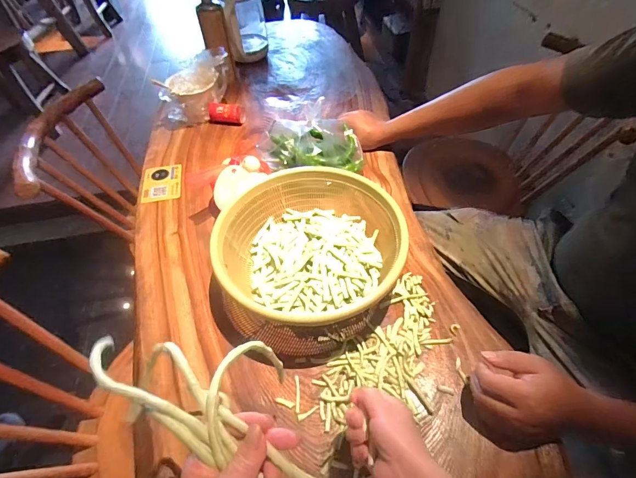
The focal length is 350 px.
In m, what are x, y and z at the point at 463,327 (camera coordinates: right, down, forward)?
(0.245, 0.148, 0.581)

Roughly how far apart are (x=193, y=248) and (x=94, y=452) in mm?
465

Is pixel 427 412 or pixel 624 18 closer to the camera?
pixel 427 412

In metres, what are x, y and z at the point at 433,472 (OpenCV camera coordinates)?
(0.104, 0.209, 0.311)

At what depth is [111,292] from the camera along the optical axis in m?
1.63

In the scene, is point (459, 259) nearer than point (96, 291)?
Yes

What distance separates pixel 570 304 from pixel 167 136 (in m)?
1.04

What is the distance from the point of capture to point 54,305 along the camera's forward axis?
4.816 feet

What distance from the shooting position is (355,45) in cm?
223.5

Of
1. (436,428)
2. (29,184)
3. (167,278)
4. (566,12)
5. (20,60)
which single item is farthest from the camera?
(20,60)

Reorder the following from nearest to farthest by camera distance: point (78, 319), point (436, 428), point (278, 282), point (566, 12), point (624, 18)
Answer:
point (436, 428) → point (278, 282) → point (624, 18) → point (566, 12) → point (78, 319)

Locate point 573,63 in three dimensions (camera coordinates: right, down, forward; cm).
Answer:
(46.7, -32.1, 63.0)

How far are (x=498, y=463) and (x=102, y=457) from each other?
2.468ft

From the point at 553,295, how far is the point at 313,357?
497 mm

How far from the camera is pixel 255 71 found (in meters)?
1.24

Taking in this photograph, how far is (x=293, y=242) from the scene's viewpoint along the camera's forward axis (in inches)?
25.86

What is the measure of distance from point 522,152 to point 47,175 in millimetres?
1438

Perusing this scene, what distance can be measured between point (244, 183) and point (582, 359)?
2.329 ft

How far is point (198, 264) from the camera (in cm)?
69.0

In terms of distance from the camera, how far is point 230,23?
45.63 inches

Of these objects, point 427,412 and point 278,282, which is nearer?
point 427,412

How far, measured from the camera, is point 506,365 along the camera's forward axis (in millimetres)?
455

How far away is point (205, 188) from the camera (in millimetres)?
829
